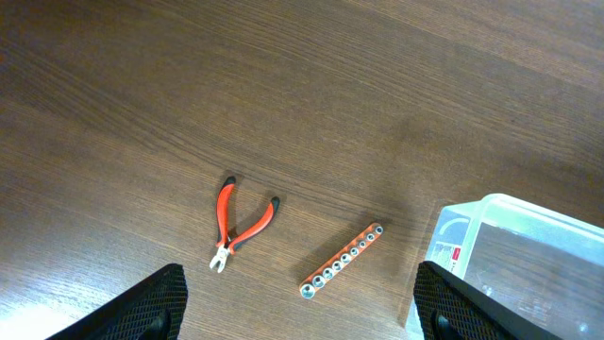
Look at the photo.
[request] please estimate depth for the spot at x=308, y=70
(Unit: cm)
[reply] 39.7 cm
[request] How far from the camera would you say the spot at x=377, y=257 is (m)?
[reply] 0.370 m
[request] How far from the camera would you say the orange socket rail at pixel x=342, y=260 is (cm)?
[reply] 36.1 cm
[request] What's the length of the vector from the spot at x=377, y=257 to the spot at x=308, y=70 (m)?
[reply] 0.250 m
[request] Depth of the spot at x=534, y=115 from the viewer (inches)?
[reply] 15.8 in
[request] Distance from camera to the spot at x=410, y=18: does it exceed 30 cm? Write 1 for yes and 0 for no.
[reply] 1
